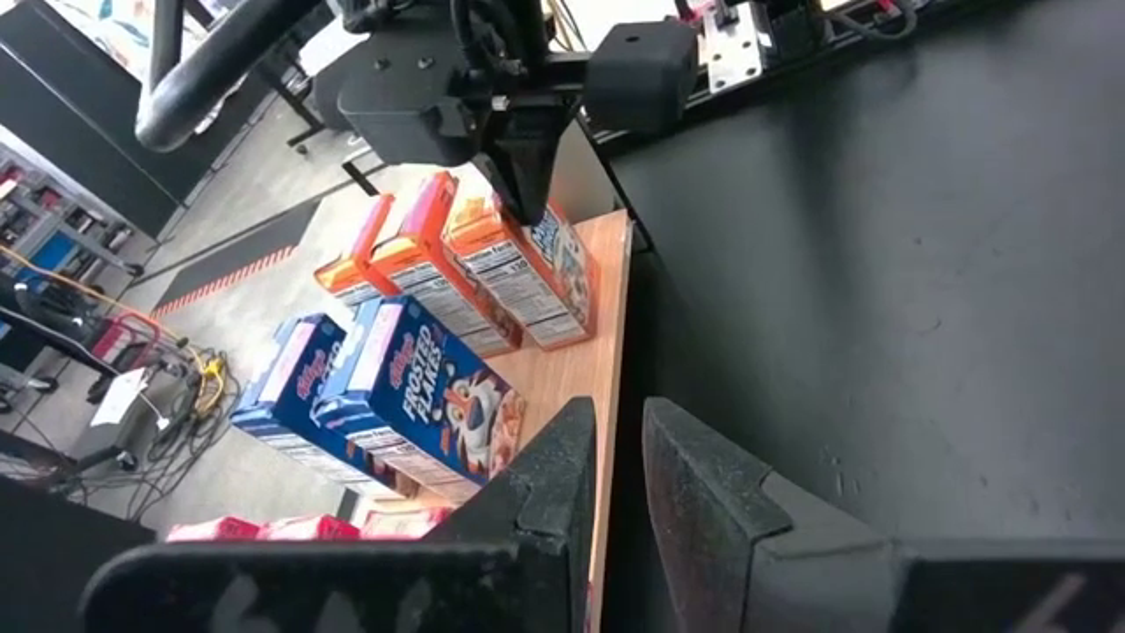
[request] Hit the blue cereal box at column 271, row 415 sideways toward the nearest side edge of the frame. Which way is that, left or right?
[reply] left
[request] Which way should the gripper drift, left or right, to steer clear of the blue cereal box at column 271, row 415?
[reply] right
